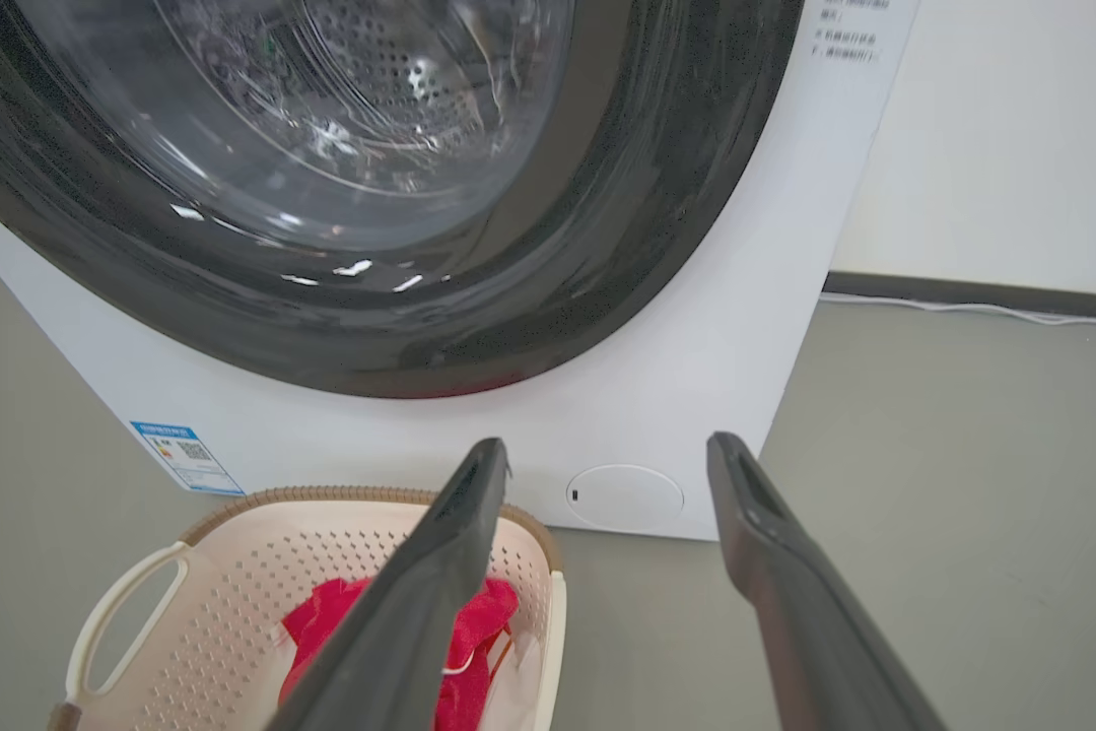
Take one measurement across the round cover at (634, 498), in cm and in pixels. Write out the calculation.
Physical size ≈ 11.5 cm
Endpoints: (568, 498), (683, 498)
Apparent size = 683 - 568 = 115 px
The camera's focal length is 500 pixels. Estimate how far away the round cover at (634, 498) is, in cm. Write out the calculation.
Distance from the camera = focal length × physical size / apparent size = 500 × 11.5 / 115 = 50.0 cm
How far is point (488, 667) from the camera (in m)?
0.399
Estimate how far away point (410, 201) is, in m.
0.318
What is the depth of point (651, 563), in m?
0.523
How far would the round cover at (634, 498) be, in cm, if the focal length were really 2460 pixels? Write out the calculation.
Distance from the camera = focal length × physical size / apparent size = 2460 × 11.5 / 115 = 246.0 cm
